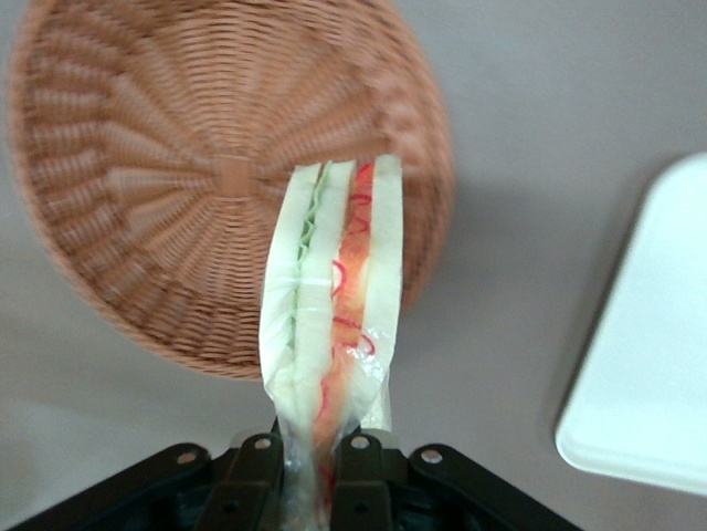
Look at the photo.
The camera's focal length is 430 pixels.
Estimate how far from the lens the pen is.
I don't see any pen in this image.
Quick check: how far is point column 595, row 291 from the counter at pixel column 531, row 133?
12.8 centimeters
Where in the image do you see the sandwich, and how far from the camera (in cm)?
column 329, row 309, 14.0 centimeters
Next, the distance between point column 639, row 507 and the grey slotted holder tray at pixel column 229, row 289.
This image doesn't seem to have a grey slotted holder tray in it.
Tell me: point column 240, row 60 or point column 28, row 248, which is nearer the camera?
Point column 240, row 60
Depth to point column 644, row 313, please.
31.9 centimeters
